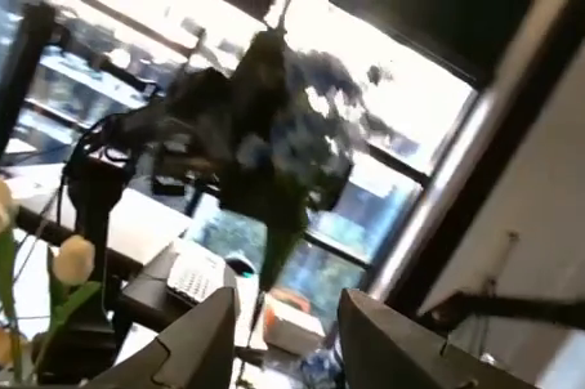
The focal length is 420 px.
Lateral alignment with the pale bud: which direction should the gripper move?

left

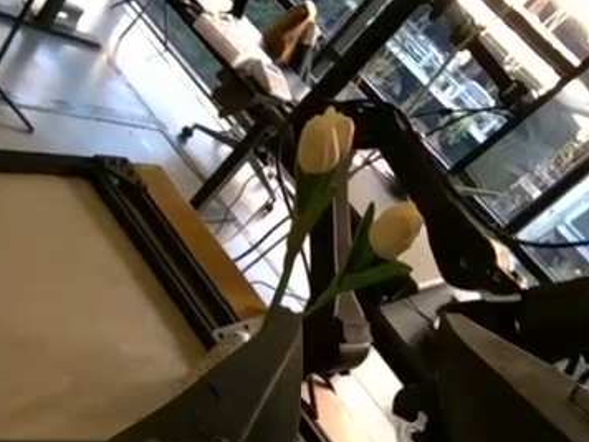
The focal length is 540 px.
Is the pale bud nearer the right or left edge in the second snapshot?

right

